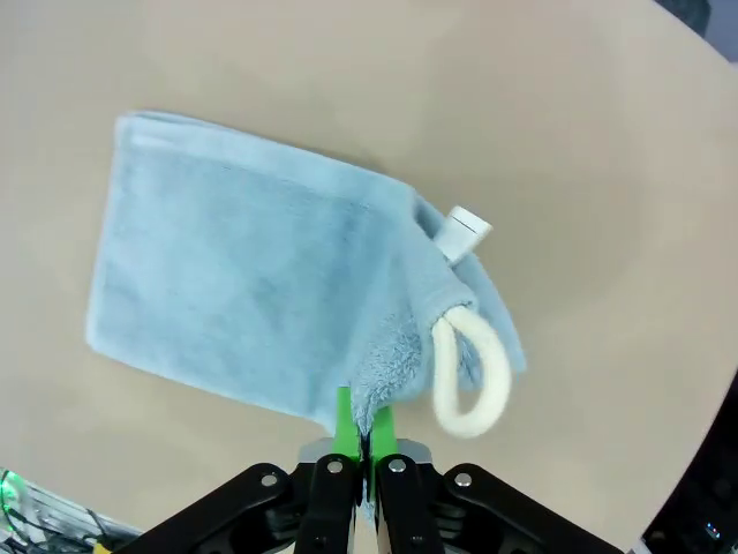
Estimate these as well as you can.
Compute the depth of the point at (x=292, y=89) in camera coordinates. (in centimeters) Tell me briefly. Roughly 23.5 centimeters from the viewpoint.
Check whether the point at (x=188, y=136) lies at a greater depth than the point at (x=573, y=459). no
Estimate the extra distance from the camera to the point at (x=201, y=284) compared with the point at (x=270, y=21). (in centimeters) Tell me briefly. Roughly 4.2 centimeters.
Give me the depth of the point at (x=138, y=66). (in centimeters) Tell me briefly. I'd say 21.9 centimeters.
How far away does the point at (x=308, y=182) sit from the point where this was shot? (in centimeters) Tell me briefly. Roughly 25.1 centimeters from the viewpoint.
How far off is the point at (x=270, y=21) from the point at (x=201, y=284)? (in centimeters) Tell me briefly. Around 17.8 centimeters.
